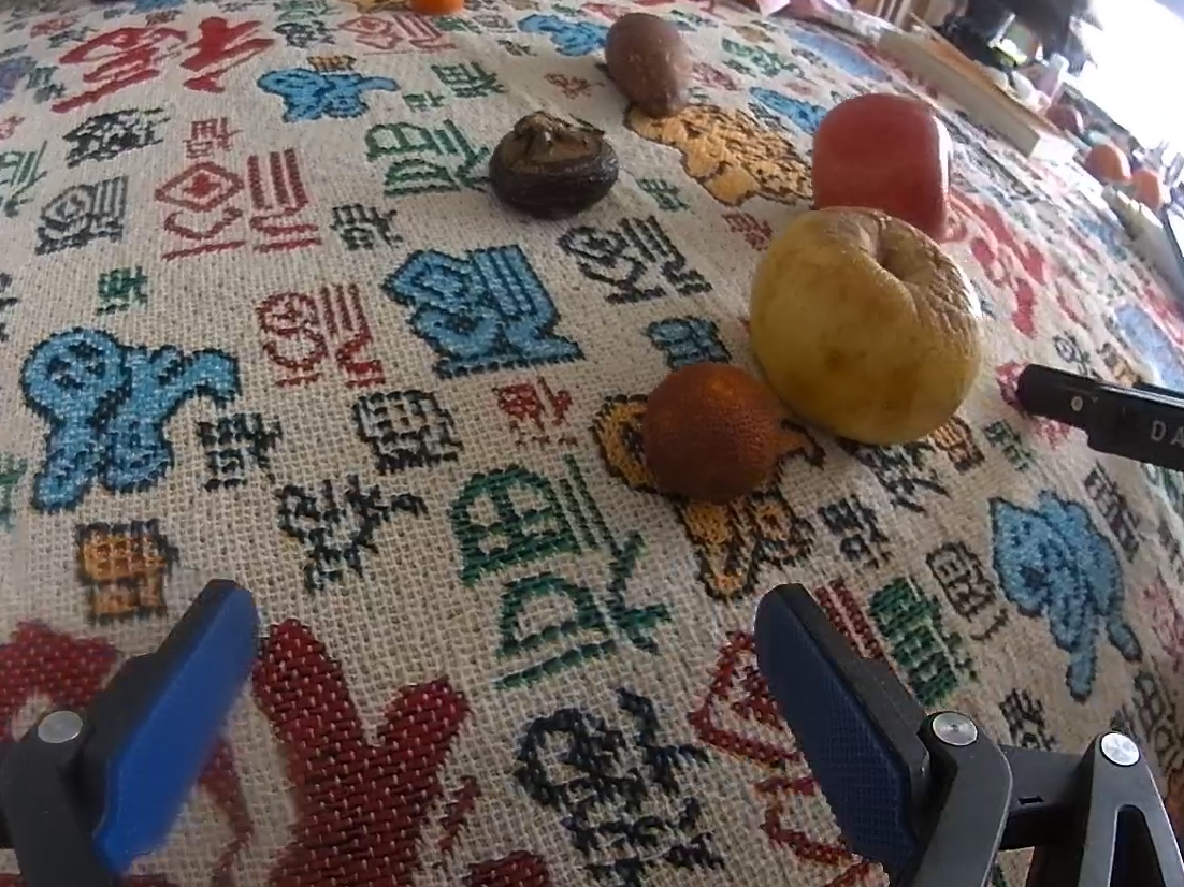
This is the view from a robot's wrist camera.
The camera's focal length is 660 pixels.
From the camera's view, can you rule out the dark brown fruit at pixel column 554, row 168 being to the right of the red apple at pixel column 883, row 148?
yes
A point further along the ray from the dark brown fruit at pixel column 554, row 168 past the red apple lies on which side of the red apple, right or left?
right
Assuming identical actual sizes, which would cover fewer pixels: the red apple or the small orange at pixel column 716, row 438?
the red apple
